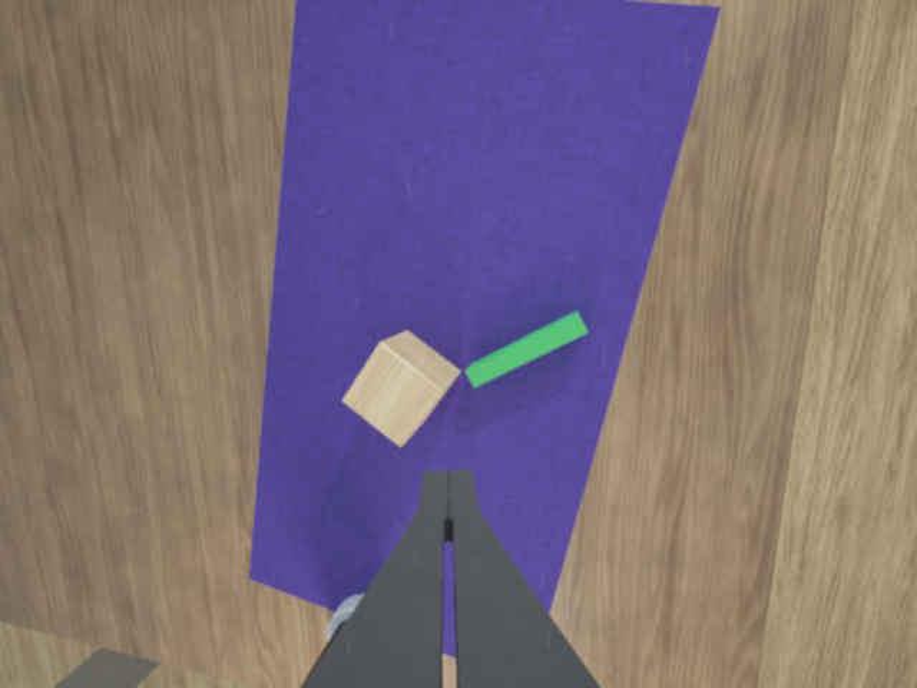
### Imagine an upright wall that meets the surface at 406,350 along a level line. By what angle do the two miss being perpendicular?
Around 90°.

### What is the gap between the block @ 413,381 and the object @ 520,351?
Around 13 mm.

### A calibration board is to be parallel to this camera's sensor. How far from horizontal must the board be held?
Around 17°.

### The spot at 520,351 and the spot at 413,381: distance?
Around 88 mm.

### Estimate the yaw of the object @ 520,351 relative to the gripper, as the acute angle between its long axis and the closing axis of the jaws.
Around 29°.

